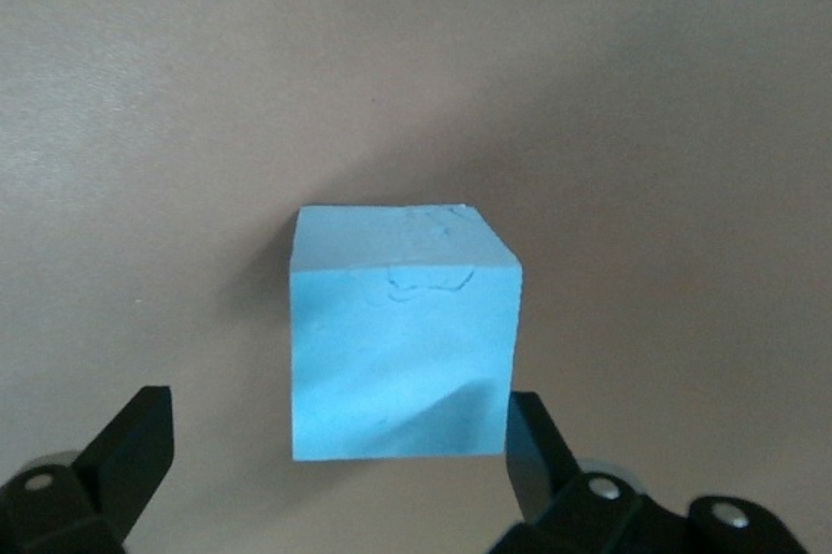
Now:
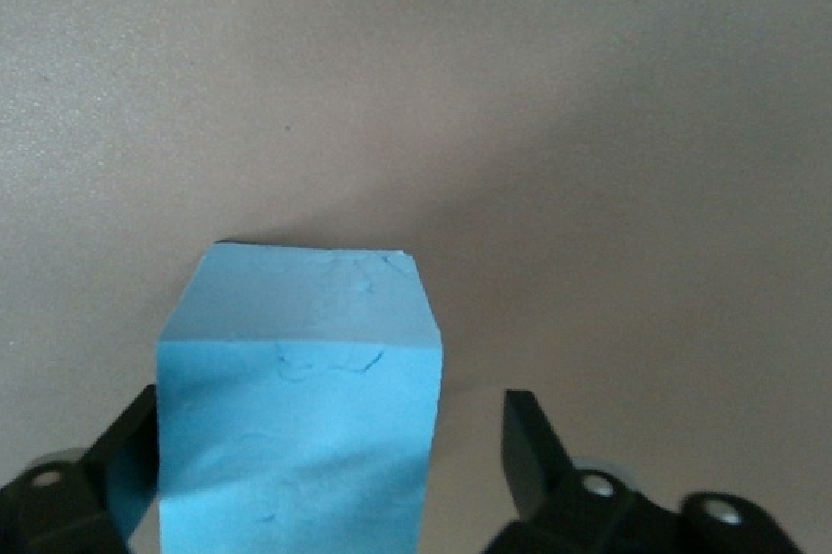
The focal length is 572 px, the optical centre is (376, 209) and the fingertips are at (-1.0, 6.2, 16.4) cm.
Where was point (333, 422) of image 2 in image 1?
[434, 334]
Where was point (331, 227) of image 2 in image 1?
[394, 193]
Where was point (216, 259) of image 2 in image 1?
[311, 217]
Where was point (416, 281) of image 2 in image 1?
[483, 224]
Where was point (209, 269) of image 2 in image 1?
[308, 224]
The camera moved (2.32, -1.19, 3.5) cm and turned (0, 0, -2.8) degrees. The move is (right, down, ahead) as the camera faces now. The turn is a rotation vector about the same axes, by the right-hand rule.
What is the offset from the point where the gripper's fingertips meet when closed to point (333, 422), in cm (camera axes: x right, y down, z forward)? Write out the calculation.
In image 1: (434, 334)
Lens distortion: small
With the camera's turn undone = (434, 334) rotated by (0, 0, 2.8) degrees = (428, 337)
Disparity in x = 428 - 333 = 95 px
Pixels from centre = 428 - 376 = 52 px
Depth = (focal length * move right - pixels from centre * move ahead) / disparity = (572 * 2.32 - 52 * 3.5) / 95 = (1327.04 - 182) / 95 = 1145.04 / 95 = 12.1 cm
Right of the camera = (x - centre x) * depth / focal length = (333 - 376) * 12.1 / 572 = -0.9 cm
Down from the camera = (y - centre y) * depth / focal length = (422 - 209) * 12.1 / 572 = 4.5 cm
From the fingertips = (right, down, depth) - fingertips = (-0.9, 4.5, 12.1) - (-1.0, 6.2, 16.4) = (0.1, -1.7, -4.3) cm
Between the fingers? no
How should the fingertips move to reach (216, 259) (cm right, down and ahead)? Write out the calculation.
In image 1: (311, 217)
Lens distortion: small
With the camera's turn undone = (311, 217) rotated by (0, 0, 2.8) degrees = (311, 214)
Disparity in x = 311 - 216 = 95 px
Pixels from centre = 311 - 376 = -65 px
Depth = (focal length * move right - pixels from centre * move ahead) / disparity = (572 * 2.32 - (-65) * 3.5) / 95 = (1327.04 - (-227.5)) / 95 = 1554.54 / 95 = 16.4 cm
Right of the camera = (x - centre x) * depth / focal length = (216 - 376) * 16.4 / 572 = -4.6 cm
Down from the camera = (y - centre y) * depth / focal length = (259 - 209) * 16.4 / 572 = 1.4 cm
From the fingertips = (right, down, depth) - fingertips = (-4.6, 1.4, 16.4) - (-1.0, 6.2, 16.4) = (-3.6, -4.8, 0.0) cm
Between the fingers? no
